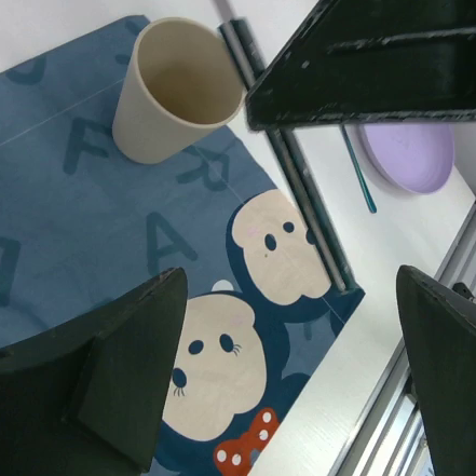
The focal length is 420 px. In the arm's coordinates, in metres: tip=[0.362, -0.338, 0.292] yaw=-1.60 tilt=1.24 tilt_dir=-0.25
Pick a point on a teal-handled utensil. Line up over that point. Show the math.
Teal-handled utensil: at (359, 175)
Where the gripper would land: (124, 323)
Error right in the image ≈ 0.283 m
Error up in the image ≈ 0.208 m
Image right, in the arm's axes = (cos(yaw), sin(yaw)) = (cos(-1.60), sin(-1.60)) = (-0.029, -1.000)
Image up, in the arm's axes = (-sin(yaw), cos(yaw)) = (1.000, -0.029)
Move = error right × image right + error up × image up = 0.283 × (-0.029, -1.000) + 0.208 × (1.000, -0.029) = (0.200, -0.289) m
New position = tip + move = (0.362, -0.338) + (0.200, -0.289) = (0.562, -0.627) m
Length of the move = √(0.200² + (-0.289)²) = 0.351 m
Already lined up (within 0.02 m)? 0.351 ≥ 0.02, so no
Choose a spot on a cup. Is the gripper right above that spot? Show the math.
Cup: at (174, 89)
Where the gripper would land: (124, 323)
Error right in the image ≈ 0.007 m
Error up in the image ≈ 0.204 m
Image right, in the arm's axes = (cos(yaw), sin(yaw)) = (cos(-1.60), sin(-1.60)) = (-0.029, -1.000)
Image up, in the arm's axes = (-sin(yaw), cos(yaw)) = (1.000, -0.029)
Move = error right × image right + error up × image up = 0.007 × (-0.029, -1.000) + 0.204 × (1.000, -0.029) = (0.204, -0.013) m
New position = tip + move = (0.362, -0.338) + (0.204, -0.013) = (0.566, -0.351) m
Length of the move = √(0.204² + (-0.013)²) = 0.204 m
Lined up (within 0.02 m)? 0.204 ≥ 0.02, so no
